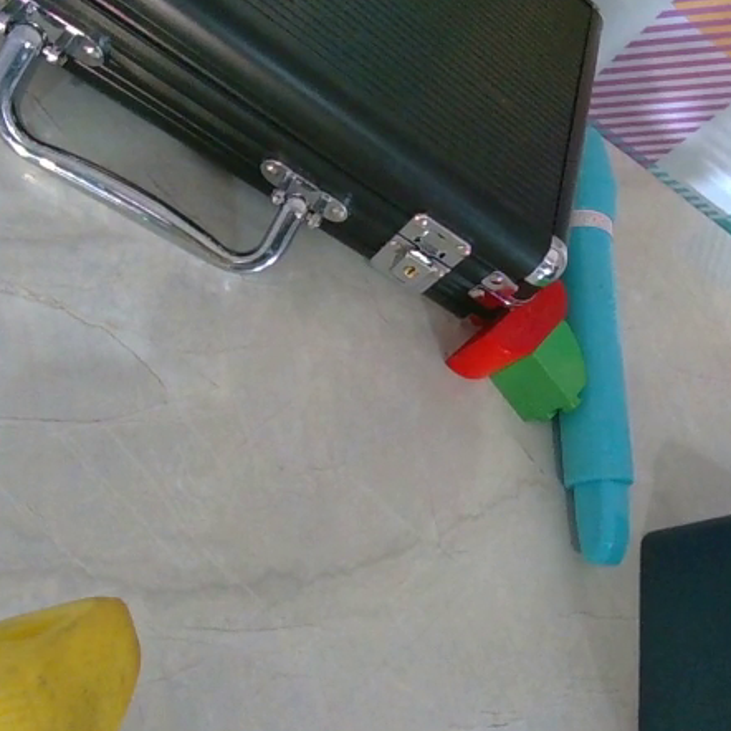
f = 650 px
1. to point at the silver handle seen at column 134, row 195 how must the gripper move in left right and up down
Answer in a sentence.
The lateral and vertical move bringing the gripper in line with the silver handle seen at column 134, row 195 is 4.4 inches left and 1.3 inches up.
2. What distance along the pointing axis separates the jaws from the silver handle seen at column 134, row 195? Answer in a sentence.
Only counting the approach direction, the silver handle seen at column 134, row 195 is forward of the fingertip plane by 6.4 inches.
